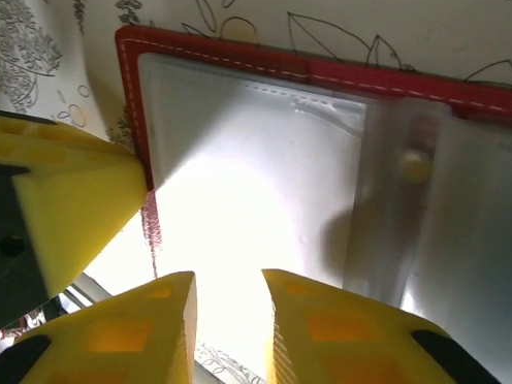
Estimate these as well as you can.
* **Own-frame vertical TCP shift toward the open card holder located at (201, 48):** up
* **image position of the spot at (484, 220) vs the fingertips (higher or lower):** higher
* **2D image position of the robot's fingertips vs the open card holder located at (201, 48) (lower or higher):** lower
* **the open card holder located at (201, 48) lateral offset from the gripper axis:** left 0.006 m
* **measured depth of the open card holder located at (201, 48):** 0.095 m
